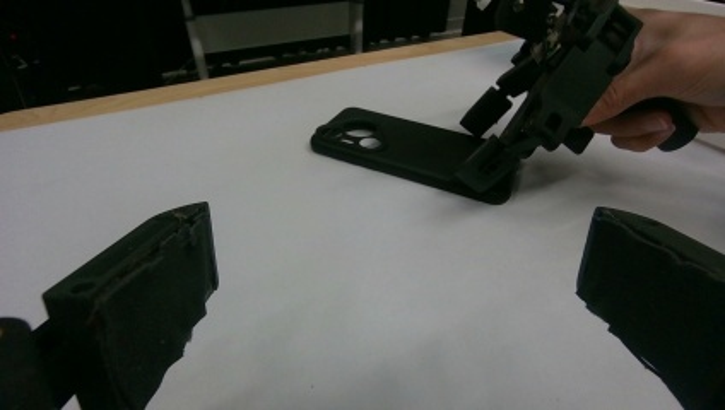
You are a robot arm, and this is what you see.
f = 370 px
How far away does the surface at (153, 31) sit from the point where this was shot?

The surface at (153, 31) sits about 141.7 centimetres away.

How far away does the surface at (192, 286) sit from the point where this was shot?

The surface at (192, 286) sits about 7.9 centimetres away.

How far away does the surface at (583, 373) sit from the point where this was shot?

The surface at (583, 373) sits about 17.3 centimetres away.

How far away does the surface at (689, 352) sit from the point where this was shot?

The surface at (689, 352) sits about 6.5 centimetres away.

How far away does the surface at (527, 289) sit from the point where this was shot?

The surface at (527, 289) sits about 21.0 centimetres away.

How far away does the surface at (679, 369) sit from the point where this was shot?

The surface at (679, 369) sits about 6.7 centimetres away.

